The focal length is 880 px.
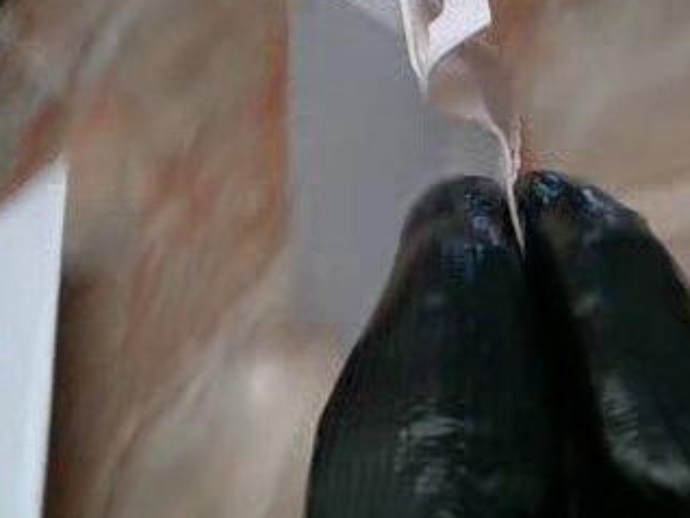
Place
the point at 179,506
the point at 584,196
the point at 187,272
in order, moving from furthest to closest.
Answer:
the point at 187,272 → the point at 179,506 → the point at 584,196

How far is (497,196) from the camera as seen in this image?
92 millimetres

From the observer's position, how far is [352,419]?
0.065m

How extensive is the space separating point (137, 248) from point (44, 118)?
21.4 cm

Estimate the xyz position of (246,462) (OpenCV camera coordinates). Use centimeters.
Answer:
(-2.8, 5.7, 25.4)

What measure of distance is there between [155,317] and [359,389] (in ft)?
0.888

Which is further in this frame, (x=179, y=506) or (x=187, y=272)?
(x=187, y=272)

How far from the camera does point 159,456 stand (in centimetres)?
27.8

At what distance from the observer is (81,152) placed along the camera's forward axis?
0.469 metres

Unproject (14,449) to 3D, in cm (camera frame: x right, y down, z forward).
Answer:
(-9.2, 5.3, 25.6)

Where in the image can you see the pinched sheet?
(372, 111)

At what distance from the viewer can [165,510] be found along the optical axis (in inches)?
10.28

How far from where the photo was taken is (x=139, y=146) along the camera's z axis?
42.9cm

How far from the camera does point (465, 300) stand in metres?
0.068

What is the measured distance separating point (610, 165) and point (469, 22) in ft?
0.468

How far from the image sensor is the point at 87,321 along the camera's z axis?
0.353 m

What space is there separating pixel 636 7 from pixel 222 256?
0.168 m

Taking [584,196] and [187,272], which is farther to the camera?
[187,272]
